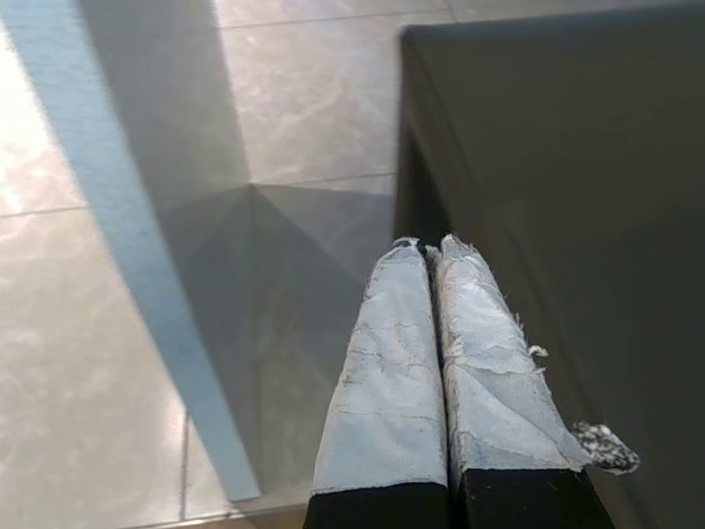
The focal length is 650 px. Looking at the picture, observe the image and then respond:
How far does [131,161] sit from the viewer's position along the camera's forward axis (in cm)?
40.9

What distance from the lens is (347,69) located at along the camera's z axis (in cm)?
147.4

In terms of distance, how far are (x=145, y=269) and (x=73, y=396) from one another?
0.531m

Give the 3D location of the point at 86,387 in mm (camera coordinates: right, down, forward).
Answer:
(-382, 178, 927)

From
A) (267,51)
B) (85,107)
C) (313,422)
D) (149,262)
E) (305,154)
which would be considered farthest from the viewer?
(267,51)

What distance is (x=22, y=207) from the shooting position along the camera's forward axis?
1.197 metres

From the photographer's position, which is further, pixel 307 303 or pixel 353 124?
pixel 353 124

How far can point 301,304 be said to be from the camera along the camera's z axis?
1020mm

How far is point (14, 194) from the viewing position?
1.224m

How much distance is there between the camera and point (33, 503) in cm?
81.0

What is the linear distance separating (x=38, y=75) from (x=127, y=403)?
64.3 cm

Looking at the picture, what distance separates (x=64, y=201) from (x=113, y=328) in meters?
0.335

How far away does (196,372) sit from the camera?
592 millimetres

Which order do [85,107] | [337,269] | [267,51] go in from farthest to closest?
[267,51]
[337,269]
[85,107]

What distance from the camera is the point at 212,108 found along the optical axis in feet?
2.669

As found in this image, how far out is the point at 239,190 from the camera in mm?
1028

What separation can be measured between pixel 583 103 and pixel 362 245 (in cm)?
74.4

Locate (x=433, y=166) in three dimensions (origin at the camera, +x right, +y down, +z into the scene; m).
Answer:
(0.050, -0.060, 0.404)

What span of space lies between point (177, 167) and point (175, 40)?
13.1 cm

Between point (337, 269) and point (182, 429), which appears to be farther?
point (337, 269)

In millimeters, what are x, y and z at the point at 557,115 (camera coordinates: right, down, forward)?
(118, -85, 371)

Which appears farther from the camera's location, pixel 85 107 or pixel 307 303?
pixel 307 303

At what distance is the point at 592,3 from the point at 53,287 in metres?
1.438
